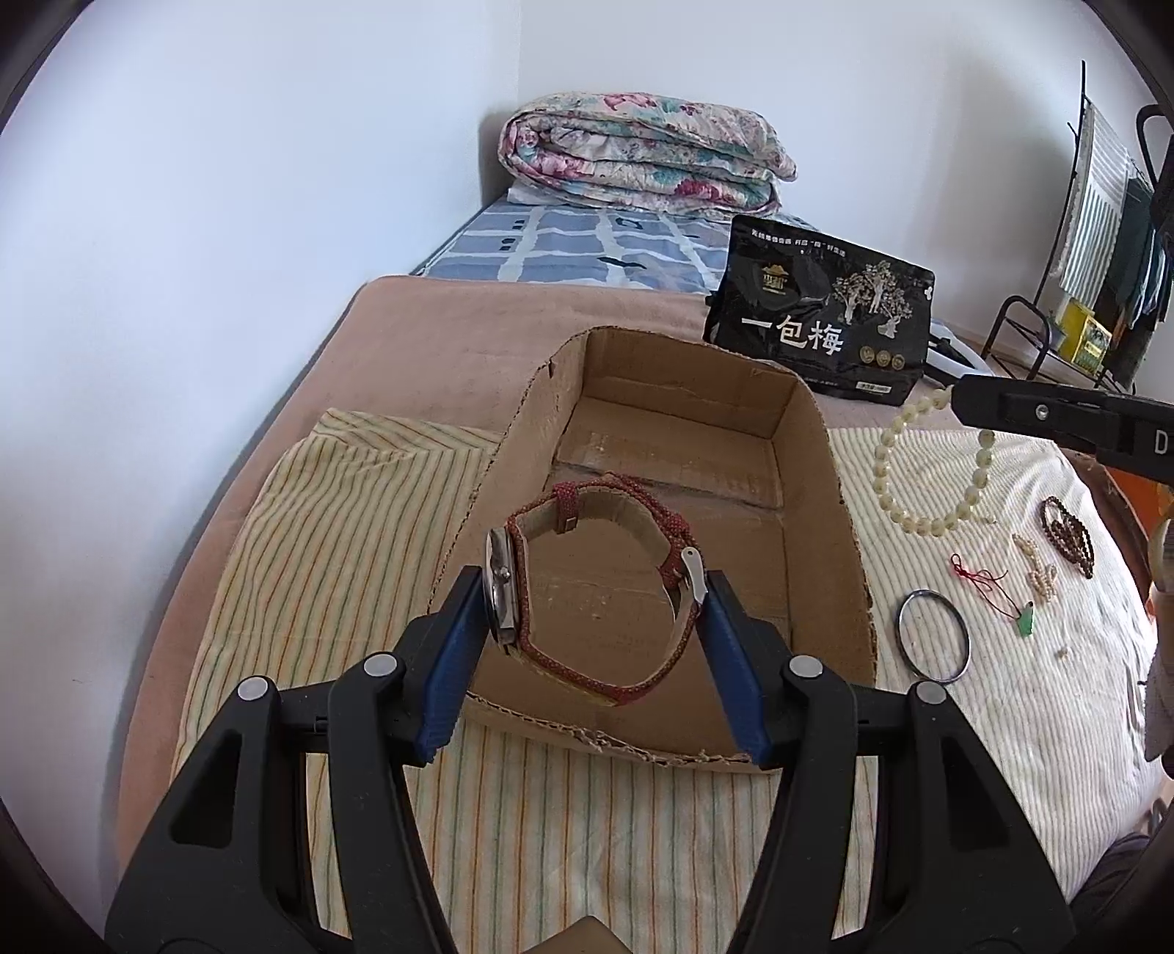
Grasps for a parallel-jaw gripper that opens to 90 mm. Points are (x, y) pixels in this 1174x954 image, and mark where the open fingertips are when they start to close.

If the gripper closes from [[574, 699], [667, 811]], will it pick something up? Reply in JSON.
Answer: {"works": true}

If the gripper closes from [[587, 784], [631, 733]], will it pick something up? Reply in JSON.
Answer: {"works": true}

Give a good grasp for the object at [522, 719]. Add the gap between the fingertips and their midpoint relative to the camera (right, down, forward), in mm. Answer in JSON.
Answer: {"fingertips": [[621, 796], [633, 726]], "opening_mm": 28, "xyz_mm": [14, 108, 138]}

